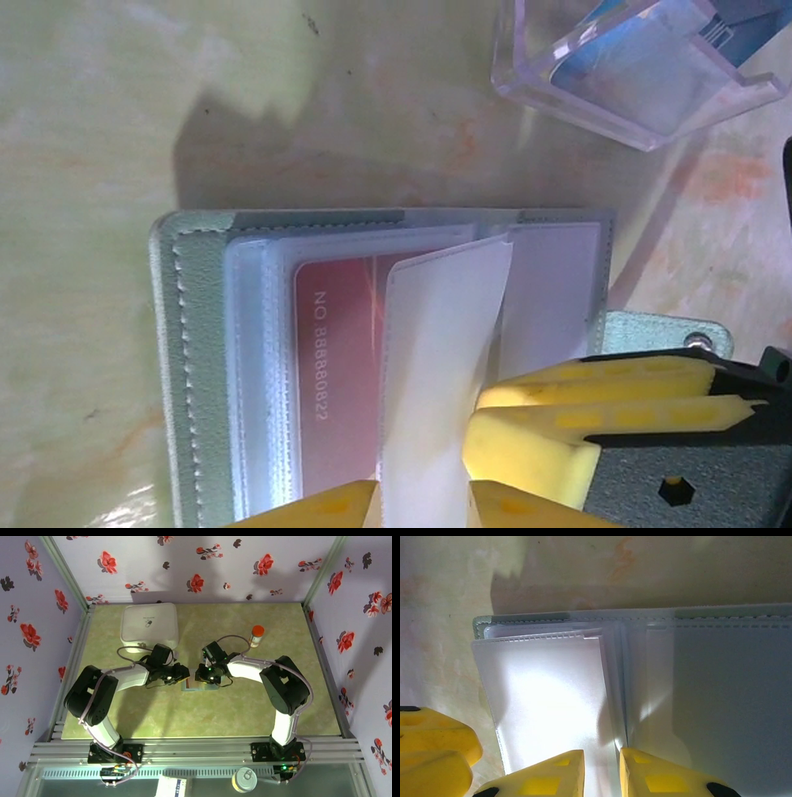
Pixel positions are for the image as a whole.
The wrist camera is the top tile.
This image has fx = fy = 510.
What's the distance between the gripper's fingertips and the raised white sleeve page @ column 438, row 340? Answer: 0.040 meters.
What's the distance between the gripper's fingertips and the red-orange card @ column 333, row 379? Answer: 0.027 meters.
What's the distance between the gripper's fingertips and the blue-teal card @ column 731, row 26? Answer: 0.164 meters.
